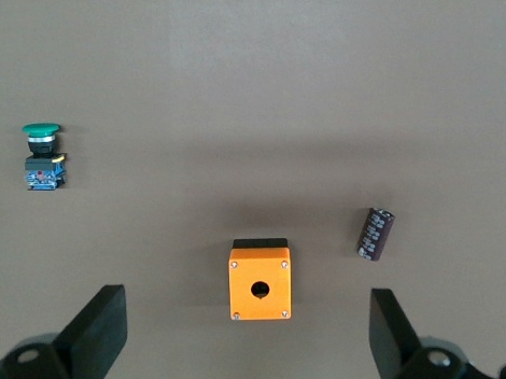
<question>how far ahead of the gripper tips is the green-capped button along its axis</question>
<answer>333 mm.</answer>
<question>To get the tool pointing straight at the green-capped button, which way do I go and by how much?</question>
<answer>Left by 267 mm, then up by 42 mm.</answer>
